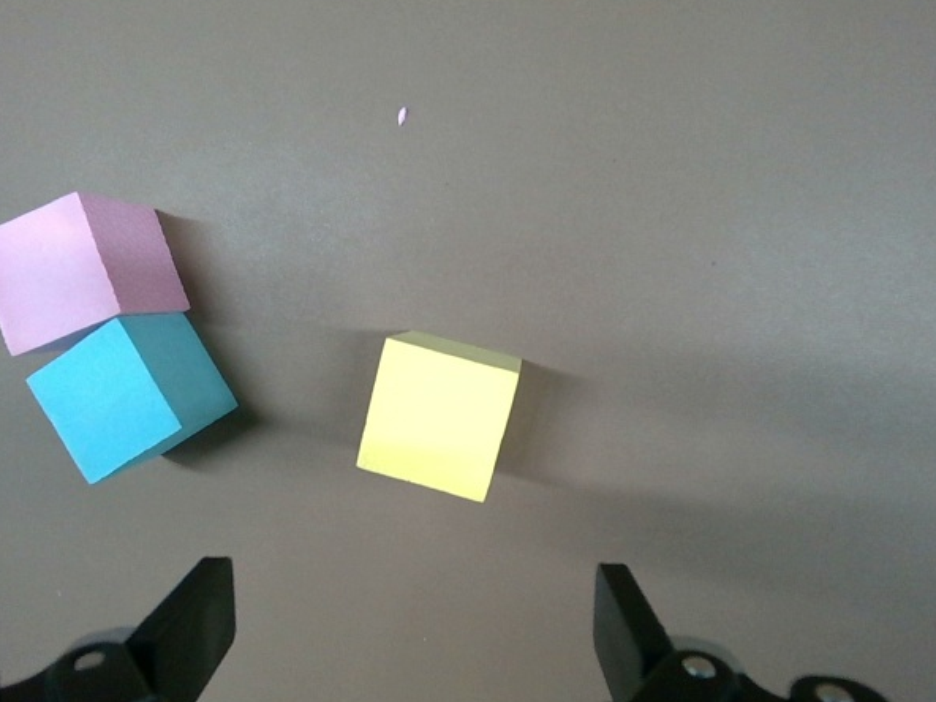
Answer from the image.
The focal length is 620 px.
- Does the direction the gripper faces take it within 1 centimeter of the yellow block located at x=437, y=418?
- nope
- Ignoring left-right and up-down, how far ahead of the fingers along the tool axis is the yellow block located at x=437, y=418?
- 10.3 centimeters
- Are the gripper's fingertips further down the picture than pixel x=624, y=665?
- nope
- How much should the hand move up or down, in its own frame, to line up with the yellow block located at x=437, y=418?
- up: 2.9 centimeters
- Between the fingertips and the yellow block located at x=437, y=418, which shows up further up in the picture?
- the yellow block located at x=437, y=418
